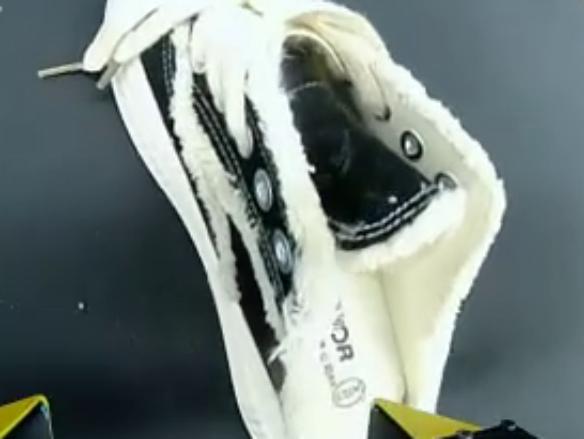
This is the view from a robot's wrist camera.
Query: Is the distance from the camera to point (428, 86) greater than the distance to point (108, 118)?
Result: yep
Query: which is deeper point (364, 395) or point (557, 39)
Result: point (557, 39)
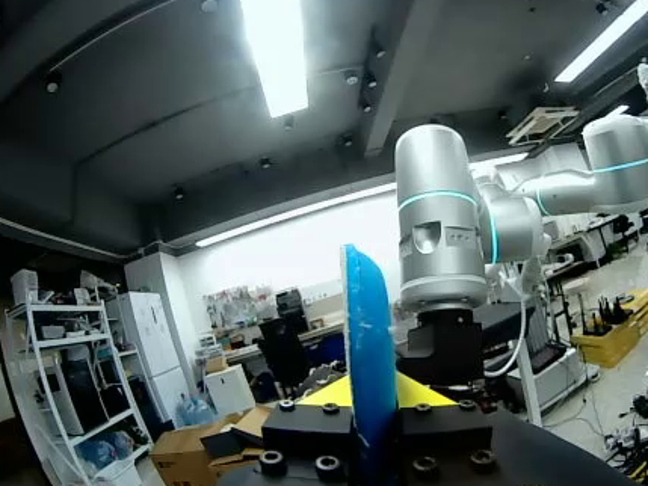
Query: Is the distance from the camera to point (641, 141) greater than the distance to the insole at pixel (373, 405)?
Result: yep
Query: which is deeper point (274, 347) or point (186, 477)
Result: point (274, 347)
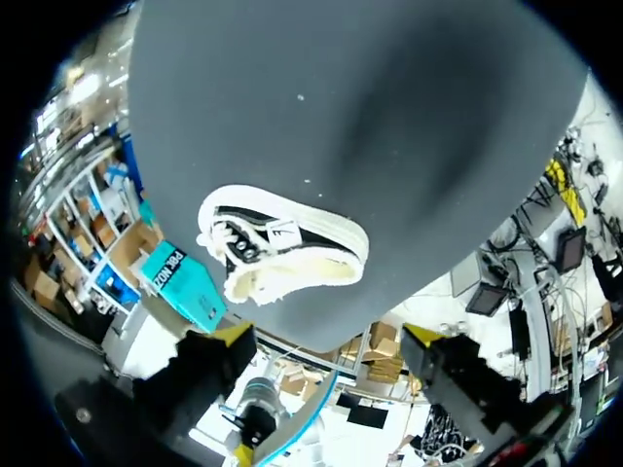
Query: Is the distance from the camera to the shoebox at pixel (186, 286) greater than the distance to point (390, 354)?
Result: nope
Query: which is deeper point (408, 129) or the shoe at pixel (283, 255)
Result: shoe at pixel (283, 255)
